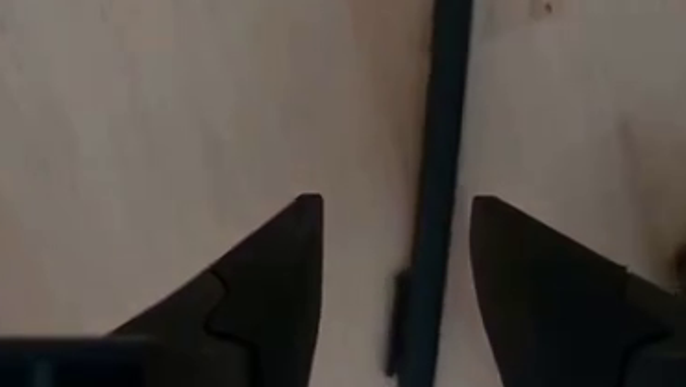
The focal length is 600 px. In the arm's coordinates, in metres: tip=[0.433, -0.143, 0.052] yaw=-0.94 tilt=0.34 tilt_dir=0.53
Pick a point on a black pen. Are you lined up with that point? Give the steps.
Black pen: pixel (441, 137)
Where the gripper would land: (384, 191)
Error right in the picture ~ 0.015 m
Error up in the picture ~ 0.015 m
Picture right, in the arm's axes = (cos(yaw), sin(yaw)) = (cos(-0.94), sin(-0.94)) = (0.590, -0.808)
Picture up, in the arm's axes = (-sin(yaw), cos(yaw)) = (0.808, 0.590)
Move = error right * picture right + error up * picture up = 0.015 * (0.590, -0.808) + 0.015 * (0.808, 0.590) = (0.021, -0.003) m
Target = tip + move = (0.433, -0.143) + (0.021, -0.003) = (0.454, -0.146) m
Distance to move = sqrt(0.021**2 + (-0.003)**2) = 0.021 m
Lined up (within 0.02 m)? 0.021 >= 0.02, so no
